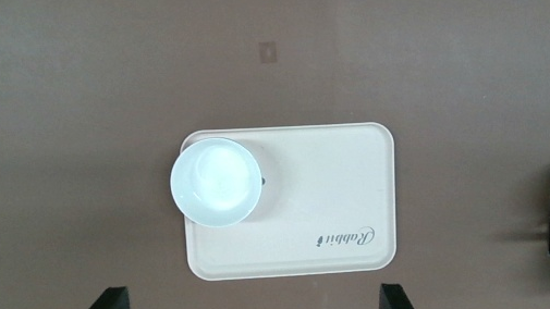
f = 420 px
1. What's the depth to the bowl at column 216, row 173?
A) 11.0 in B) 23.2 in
B
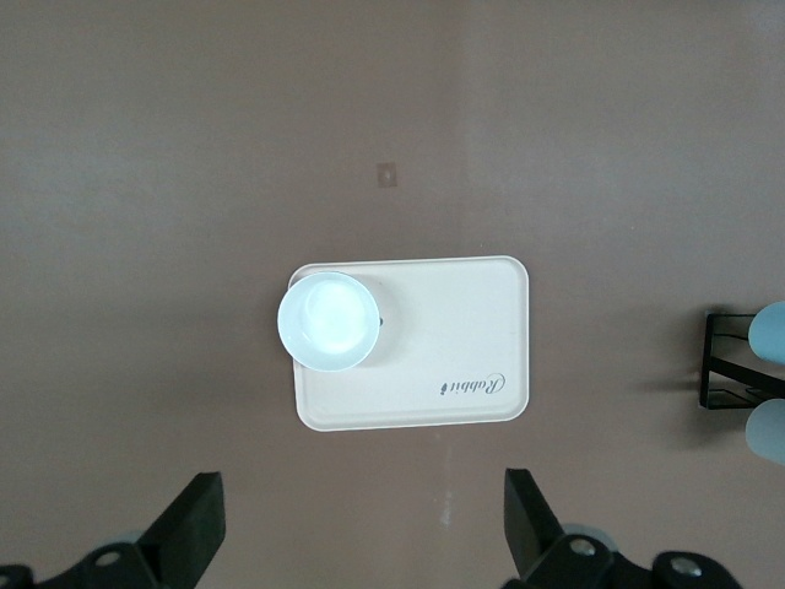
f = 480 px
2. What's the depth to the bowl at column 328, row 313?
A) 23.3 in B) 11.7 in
A
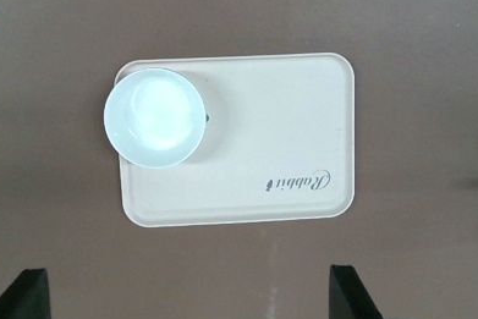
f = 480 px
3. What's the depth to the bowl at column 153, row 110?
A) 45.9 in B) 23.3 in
B
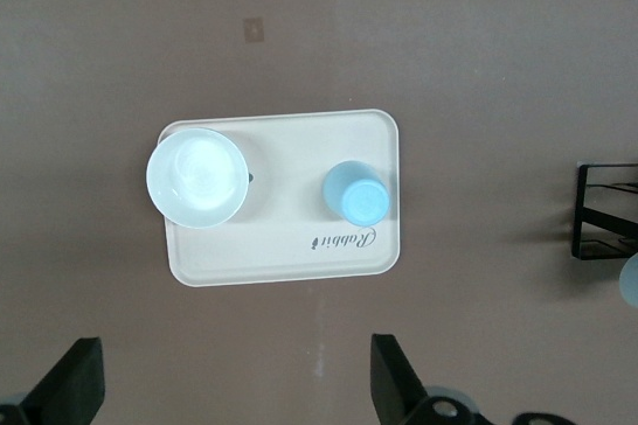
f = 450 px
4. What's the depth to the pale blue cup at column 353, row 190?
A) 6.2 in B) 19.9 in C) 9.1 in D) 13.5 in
B
